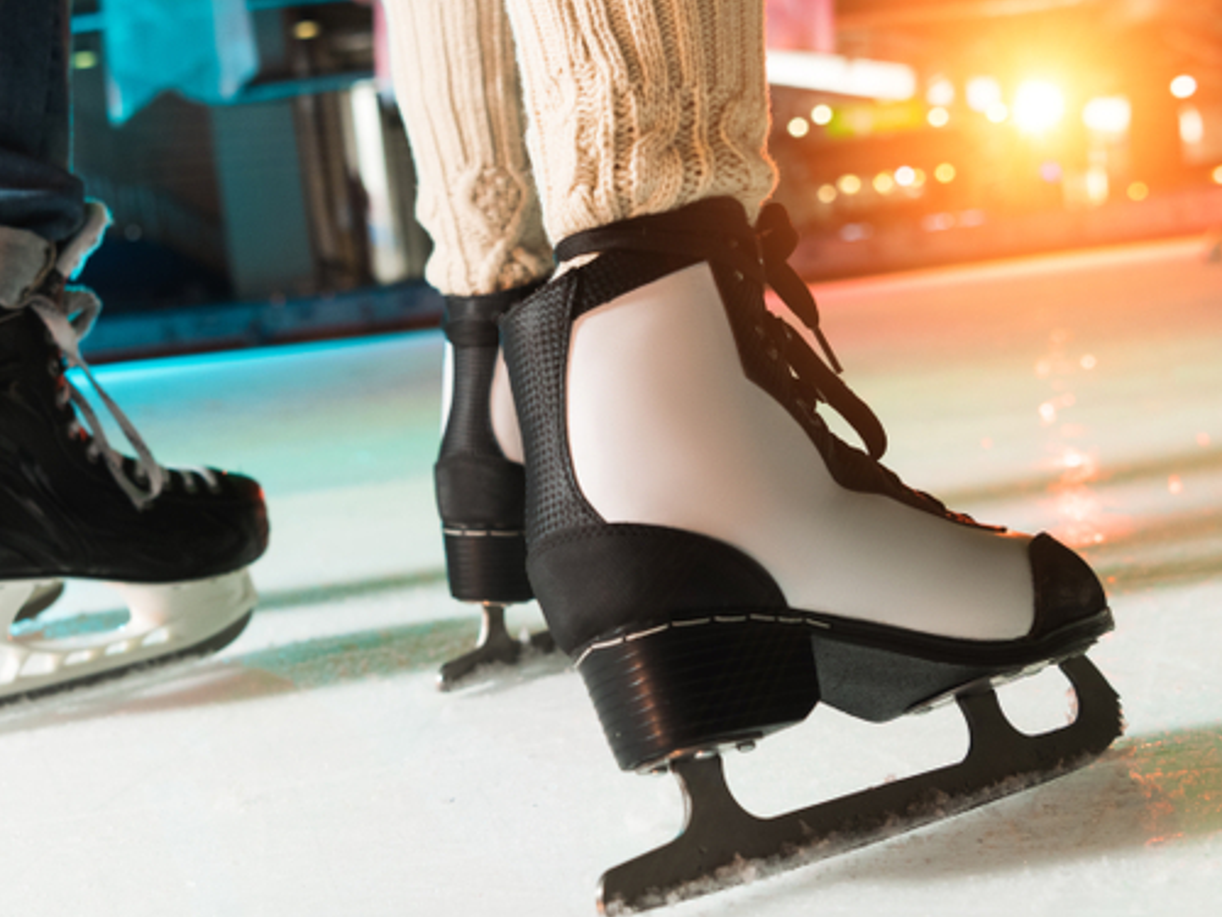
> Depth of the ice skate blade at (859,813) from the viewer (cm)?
Approximately 64.6 cm.
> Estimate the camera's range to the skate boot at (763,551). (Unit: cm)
Approximately 66.5 cm.
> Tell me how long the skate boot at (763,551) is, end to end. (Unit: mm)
Approximately 274 mm.
